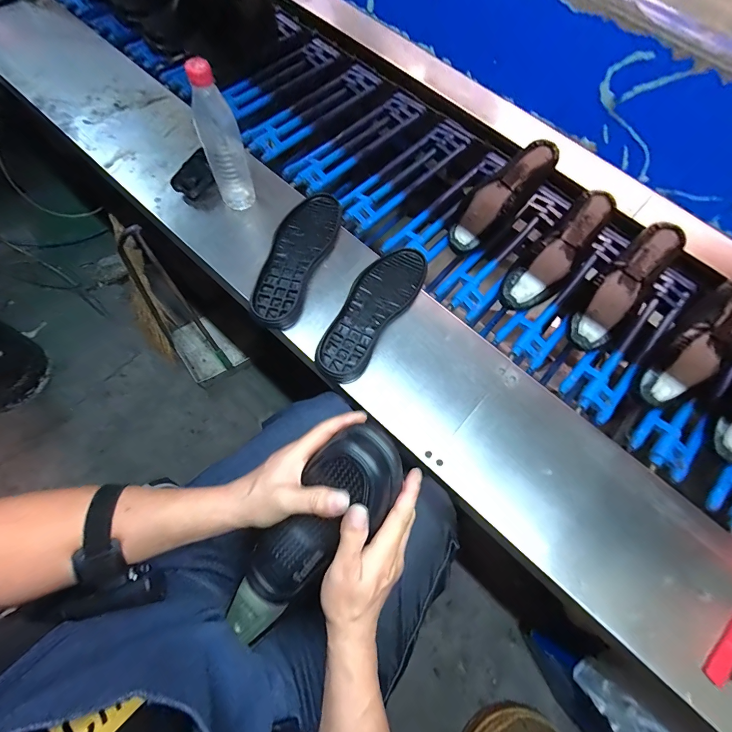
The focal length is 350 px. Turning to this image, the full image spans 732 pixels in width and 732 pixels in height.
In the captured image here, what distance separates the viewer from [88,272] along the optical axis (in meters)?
1.412

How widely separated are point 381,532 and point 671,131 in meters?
0.389

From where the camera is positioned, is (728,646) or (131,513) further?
(728,646)

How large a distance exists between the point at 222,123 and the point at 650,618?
0.927 metres

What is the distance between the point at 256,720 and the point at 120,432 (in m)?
1.219

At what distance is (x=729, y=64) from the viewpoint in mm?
210

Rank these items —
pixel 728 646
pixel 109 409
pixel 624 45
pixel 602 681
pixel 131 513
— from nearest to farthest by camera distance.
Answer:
pixel 624 45 < pixel 131 513 < pixel 728 646 < pixel 602 681 < pixel 109 409

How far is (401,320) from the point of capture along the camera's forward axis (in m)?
0.607

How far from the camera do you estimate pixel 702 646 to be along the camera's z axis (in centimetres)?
46.7

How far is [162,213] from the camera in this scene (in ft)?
2.167

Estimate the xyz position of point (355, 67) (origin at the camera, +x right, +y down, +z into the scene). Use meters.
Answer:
(-0.027, -0.767, 0.907)

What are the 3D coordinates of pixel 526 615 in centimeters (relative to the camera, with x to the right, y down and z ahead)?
(48.9, 76.1, 107.5)

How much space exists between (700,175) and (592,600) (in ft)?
1.685

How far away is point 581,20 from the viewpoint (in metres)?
0.240

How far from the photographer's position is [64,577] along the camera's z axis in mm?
294

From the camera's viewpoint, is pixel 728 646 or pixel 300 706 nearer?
pixel 300 706

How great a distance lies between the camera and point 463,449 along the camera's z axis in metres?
0.540

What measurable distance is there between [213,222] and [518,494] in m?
0.718

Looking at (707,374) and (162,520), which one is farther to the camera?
(707,374)

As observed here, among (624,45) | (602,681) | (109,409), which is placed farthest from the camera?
(109,409)

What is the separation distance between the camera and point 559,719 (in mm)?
1019

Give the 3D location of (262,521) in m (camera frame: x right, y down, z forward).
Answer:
(-0.096, 0.145, 0.329)

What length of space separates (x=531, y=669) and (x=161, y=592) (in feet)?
3.973
